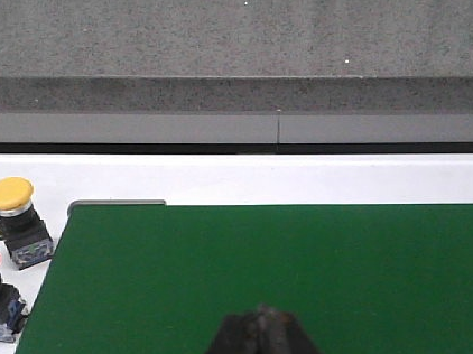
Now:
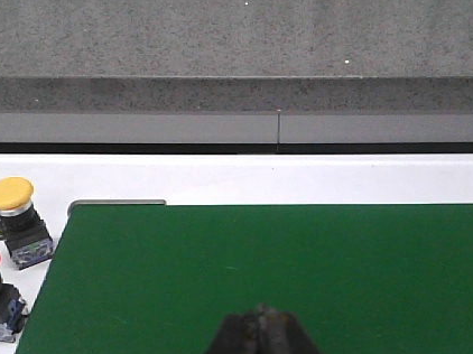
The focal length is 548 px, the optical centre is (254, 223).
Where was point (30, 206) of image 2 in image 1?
[30, 206]
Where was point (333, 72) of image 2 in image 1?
[333, 71]
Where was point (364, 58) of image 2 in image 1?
[364, 58]
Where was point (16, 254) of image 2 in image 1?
[16, 255]
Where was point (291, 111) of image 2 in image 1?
[291, 111]
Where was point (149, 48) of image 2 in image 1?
[149, 48]
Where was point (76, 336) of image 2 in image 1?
[76, 337]
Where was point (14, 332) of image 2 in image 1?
[13, 332]
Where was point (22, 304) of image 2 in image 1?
[22, 304]
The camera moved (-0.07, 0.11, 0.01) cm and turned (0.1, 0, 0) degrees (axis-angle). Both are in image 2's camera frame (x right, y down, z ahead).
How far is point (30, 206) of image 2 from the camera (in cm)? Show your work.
Match in image 1: (30, 206)
Lens distortion: small
Without the rotation = (30, 206) rotated by (-0.1, 0, 0) degrees = (30, 207)
Parallax in y = 207 - 206 = 1 px, too small to triangulate
Depth by eye ≈ 46.6 cm
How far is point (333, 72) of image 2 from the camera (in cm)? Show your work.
Match in image 1: (333, 71)
Lens distortion: small
Without the rotation = (333, 71) rotated by (-0.1, 0, 0) degrees = (333, 72)
Parallax in x = 333 - 333 = 0 px, too small to triangulate
Depth by eye ≈ 55.4 cm
